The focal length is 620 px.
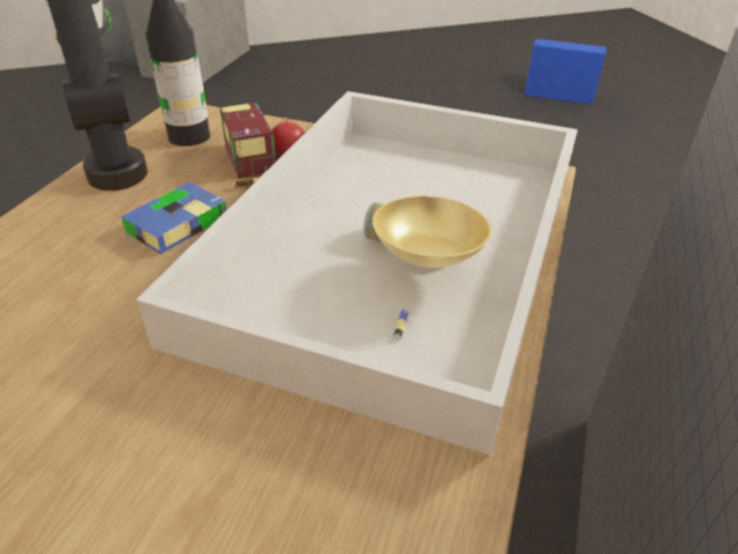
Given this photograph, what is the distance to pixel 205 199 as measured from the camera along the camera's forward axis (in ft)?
2.984

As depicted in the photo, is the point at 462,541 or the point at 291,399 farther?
the point at 291,399

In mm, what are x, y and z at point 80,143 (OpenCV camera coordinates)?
(-1144, -527, 2443)

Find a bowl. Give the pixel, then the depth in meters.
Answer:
[431, 230], 0.817 meters

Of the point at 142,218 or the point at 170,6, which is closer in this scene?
the point at 142,218

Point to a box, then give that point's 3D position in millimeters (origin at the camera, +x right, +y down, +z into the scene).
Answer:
[248,140], at (-190, -216, 975)

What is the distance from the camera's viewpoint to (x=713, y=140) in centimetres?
84.7

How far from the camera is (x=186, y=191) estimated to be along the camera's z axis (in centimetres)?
92.6

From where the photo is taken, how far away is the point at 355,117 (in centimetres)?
111.2

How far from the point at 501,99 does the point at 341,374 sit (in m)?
2.446

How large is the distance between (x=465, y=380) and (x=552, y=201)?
0.977ft

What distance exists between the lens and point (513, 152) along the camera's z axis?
3.424 ft

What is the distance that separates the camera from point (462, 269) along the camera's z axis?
830mm

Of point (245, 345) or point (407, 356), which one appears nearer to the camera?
point (245, 345)

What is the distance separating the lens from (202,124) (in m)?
1.089

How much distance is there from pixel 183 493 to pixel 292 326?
235 mm

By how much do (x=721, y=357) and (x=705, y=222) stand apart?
0.246 metres

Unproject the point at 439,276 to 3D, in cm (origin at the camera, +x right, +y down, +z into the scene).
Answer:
(9.4, -0.1, 81.9)

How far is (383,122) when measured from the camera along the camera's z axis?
3.606 ft
